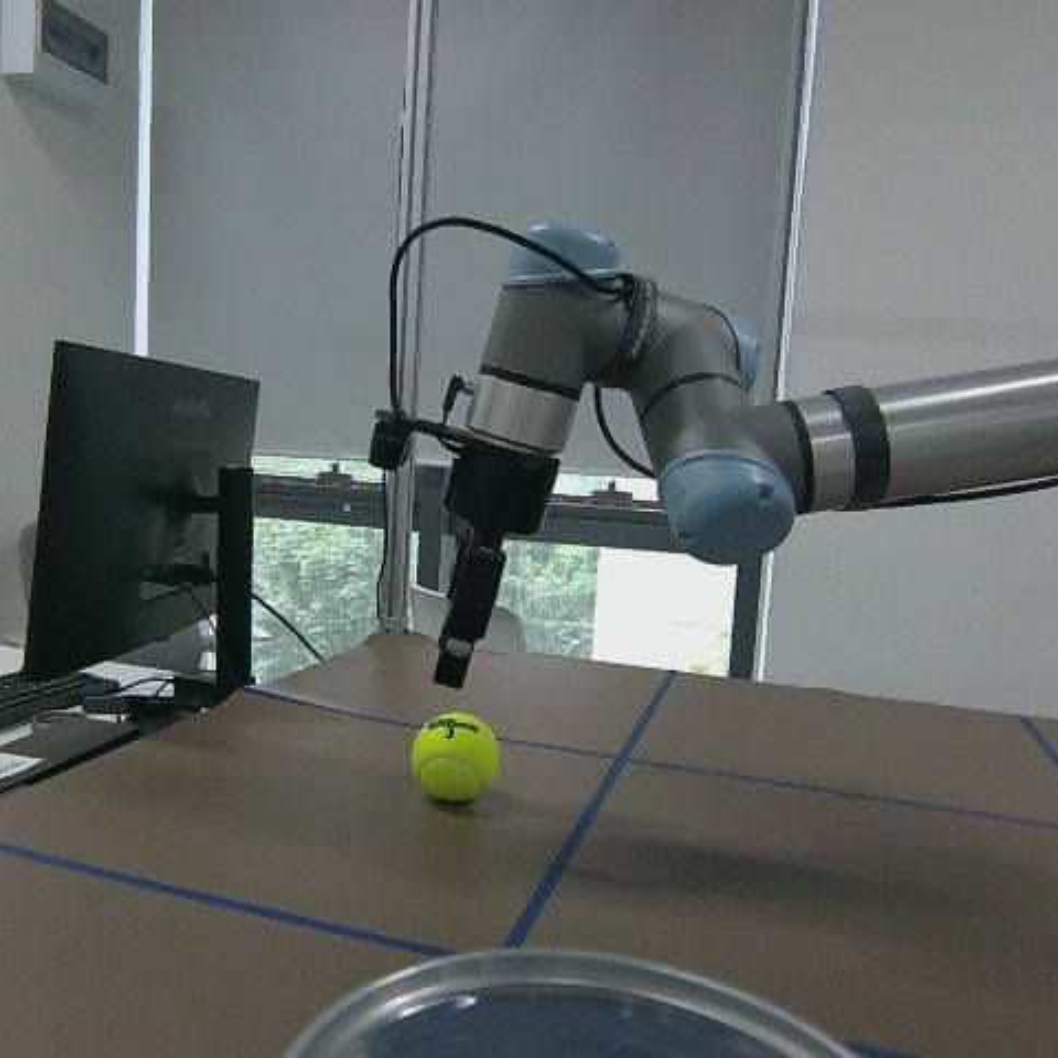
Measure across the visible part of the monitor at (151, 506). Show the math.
Real size ≈ 31.2 cm
Edge pixels: (137, 647), (166, 362)
Size in the image = √((166 − 137)² + (647 − 362)²) = 286 px
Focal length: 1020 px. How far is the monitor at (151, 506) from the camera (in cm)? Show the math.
Distance = focal length × real size / size in the image = 1020 × 31.2 / 286 = 111.3 cm
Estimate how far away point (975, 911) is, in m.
0.662
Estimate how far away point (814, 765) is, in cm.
94.4
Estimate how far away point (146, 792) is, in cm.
77.7
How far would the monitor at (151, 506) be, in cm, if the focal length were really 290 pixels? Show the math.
Distance = focal length × real size / size in the image = 290 × 31.2 / 286 = 31.6 cm
